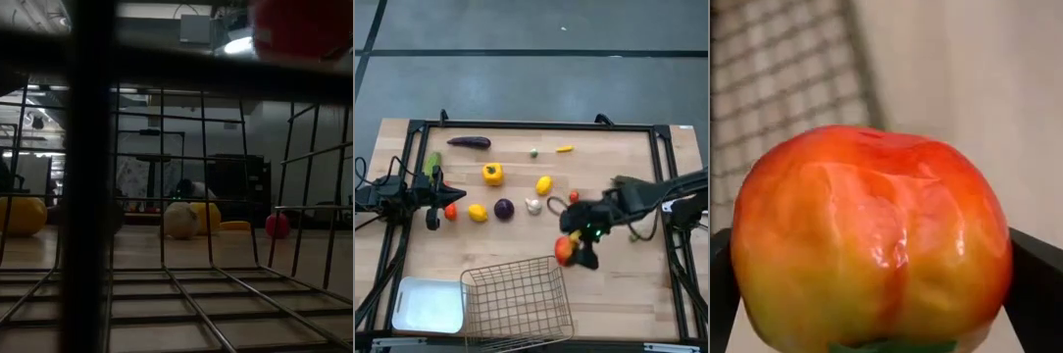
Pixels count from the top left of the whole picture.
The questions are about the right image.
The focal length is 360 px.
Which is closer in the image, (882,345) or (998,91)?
(882,345)

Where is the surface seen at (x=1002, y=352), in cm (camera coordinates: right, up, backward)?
(7.8, -12.0, -25.6)

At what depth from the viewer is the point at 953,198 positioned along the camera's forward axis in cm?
8.3

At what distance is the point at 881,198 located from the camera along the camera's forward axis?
0.079 metres

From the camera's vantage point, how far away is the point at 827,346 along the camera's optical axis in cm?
7.9

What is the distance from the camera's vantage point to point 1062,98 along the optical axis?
0.881ft

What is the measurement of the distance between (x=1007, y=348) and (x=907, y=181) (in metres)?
0.221

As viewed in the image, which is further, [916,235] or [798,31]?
[798,31]

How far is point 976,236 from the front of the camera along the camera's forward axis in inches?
3.18

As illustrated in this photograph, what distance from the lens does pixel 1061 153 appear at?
0.264 m

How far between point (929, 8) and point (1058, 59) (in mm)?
109

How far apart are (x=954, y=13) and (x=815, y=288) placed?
282mm

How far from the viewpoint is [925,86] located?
29.8cm

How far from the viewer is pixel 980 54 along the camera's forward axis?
29.0 cm

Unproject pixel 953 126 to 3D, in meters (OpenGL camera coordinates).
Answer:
(0.050, 0.038, -0.287)

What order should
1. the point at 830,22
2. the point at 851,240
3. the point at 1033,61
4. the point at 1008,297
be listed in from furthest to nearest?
the point at 830,22
the point at 1033,61
the point at 1008,297
the point at 851,240

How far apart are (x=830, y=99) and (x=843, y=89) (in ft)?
0.049
